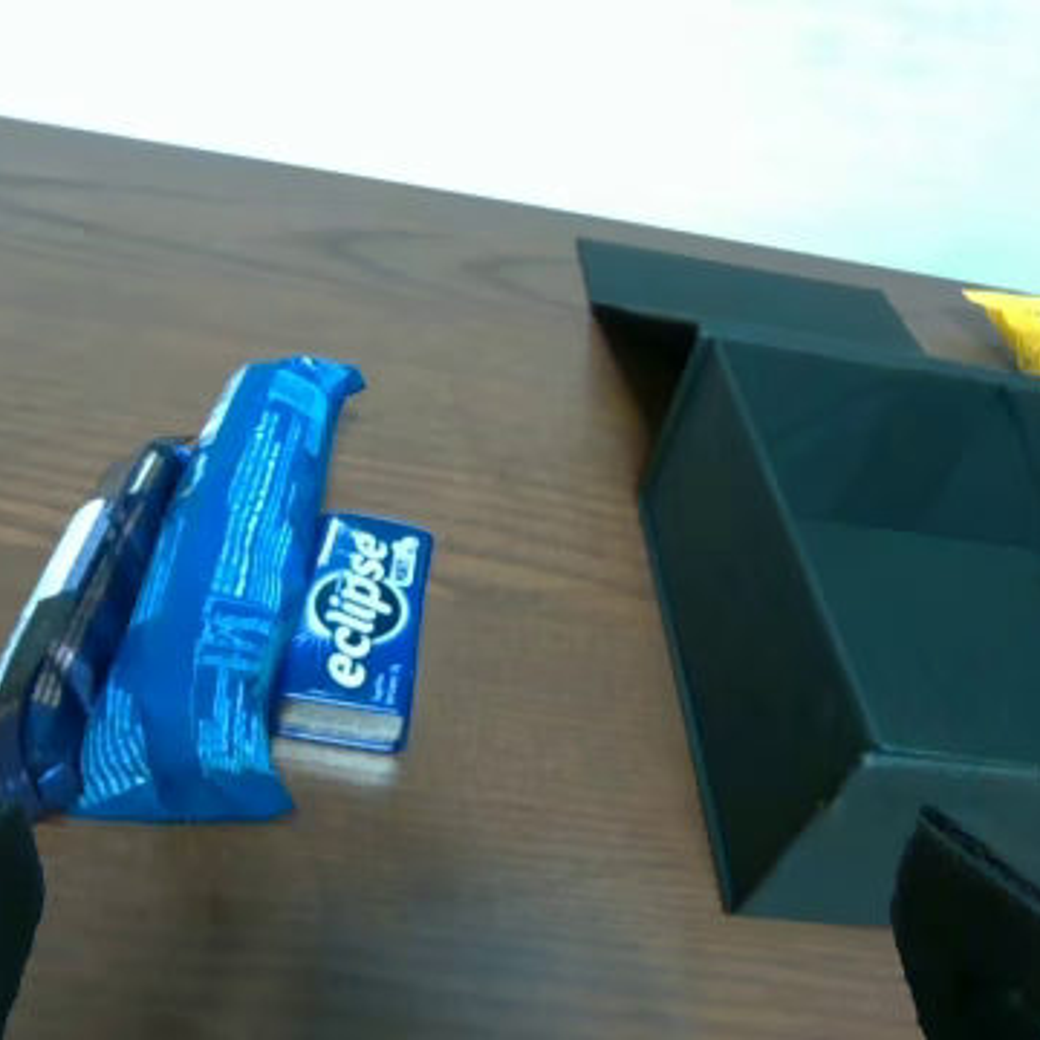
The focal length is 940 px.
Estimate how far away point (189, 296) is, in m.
0.45
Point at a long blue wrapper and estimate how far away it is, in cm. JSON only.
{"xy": [174, 752], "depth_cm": 23.3}
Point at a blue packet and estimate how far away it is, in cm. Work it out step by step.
Position in the image: (348, 668)
Opposite edges: (300, 622), (417, 641)
Size in pixels = sqrt((417 - 300)**2 + (641 - 622)**2) = 119 px
True size ~ 3.5 cm
Depth = focal length * true size / size in pixels = 940 * 3.5 / 119 = 27.6 cm
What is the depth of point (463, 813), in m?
0.27
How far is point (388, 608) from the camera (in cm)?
29.1
